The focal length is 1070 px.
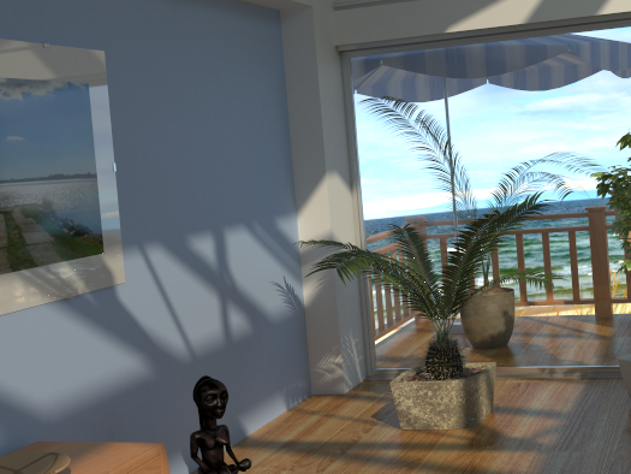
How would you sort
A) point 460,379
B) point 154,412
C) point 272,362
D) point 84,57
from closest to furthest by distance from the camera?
point 84,57 < point 154,412 < point 460,379 < point 272,362

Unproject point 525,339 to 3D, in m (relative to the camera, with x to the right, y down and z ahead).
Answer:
(1.21, 0.59, 6.12)

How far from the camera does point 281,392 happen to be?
579 centimetres

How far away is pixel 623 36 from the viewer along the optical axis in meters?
5.75

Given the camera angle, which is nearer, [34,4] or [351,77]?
[34,4]

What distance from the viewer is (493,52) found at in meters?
6.02

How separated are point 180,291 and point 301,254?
1411 mm

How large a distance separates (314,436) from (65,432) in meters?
1.59

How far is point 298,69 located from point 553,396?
89.7 inches

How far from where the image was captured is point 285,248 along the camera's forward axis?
19.5 ft

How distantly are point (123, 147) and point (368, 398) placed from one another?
2.25m

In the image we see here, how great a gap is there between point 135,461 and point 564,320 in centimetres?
329

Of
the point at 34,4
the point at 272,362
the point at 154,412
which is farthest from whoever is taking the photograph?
the point at 272,362

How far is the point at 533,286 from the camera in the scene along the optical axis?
6073mm

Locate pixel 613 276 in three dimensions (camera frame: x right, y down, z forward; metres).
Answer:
(1.67, 0.22, 5.90)

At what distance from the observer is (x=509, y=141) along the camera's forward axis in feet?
19.8

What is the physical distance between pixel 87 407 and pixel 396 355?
2676 millimetres

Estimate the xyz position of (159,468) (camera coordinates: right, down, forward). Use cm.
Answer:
(-51, 75, 354)

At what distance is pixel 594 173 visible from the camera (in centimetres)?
530

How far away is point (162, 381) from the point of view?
4637mm

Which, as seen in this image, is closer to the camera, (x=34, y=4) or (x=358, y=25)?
(x=34, y=4)

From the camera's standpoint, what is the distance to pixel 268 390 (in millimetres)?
5633

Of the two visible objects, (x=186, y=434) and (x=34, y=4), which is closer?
(x=34, y=4)
